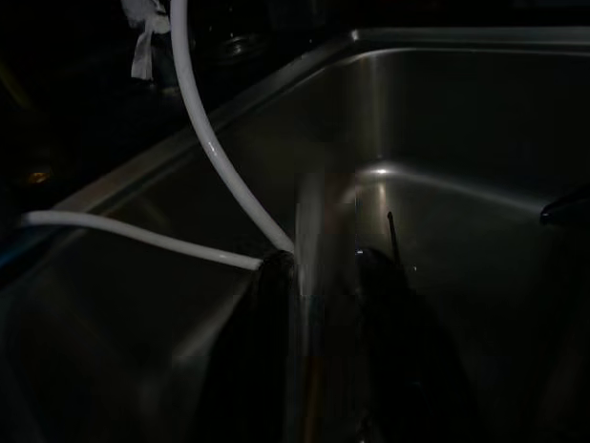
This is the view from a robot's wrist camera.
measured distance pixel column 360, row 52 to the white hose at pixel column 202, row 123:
12.2 inches
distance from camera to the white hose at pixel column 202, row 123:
9.7 inches
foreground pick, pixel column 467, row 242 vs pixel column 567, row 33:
pixel column 567, row 33
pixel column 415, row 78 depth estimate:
18.5 inches
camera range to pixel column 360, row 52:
18.8 inches
